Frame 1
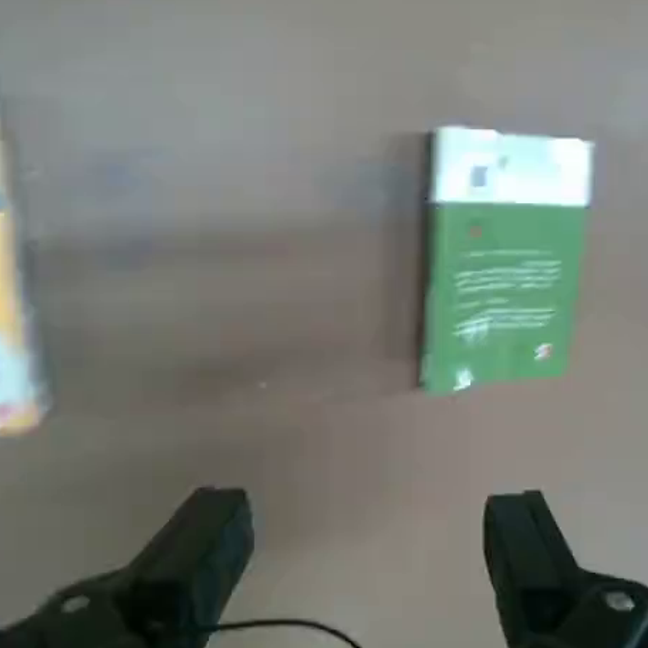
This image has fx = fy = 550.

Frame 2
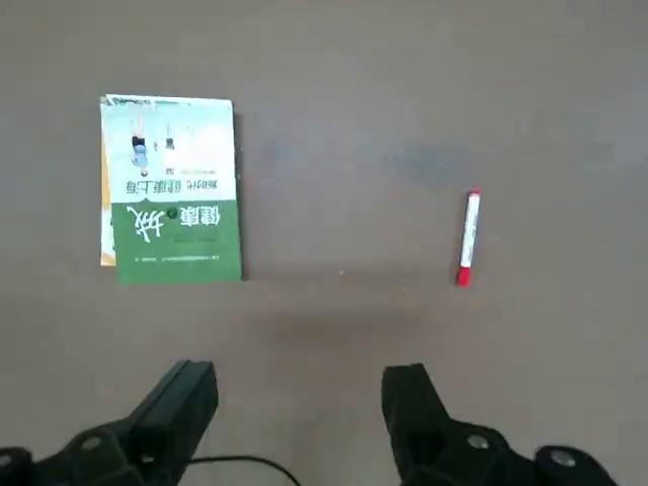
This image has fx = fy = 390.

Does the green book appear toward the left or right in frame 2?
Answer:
left
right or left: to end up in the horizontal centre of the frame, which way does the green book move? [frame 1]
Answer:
left
